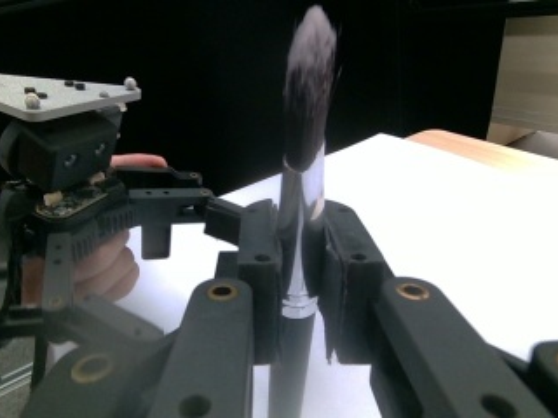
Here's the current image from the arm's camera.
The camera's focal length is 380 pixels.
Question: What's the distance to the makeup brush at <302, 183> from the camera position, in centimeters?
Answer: 8.1 cm

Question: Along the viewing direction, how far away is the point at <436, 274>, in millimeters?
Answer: 318 mm

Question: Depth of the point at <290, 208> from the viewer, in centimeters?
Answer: 8.2 cm

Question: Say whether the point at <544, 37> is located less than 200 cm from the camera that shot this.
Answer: yes

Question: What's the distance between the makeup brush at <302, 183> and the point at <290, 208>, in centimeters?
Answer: 0.6 cm

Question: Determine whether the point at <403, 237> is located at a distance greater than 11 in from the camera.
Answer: yes

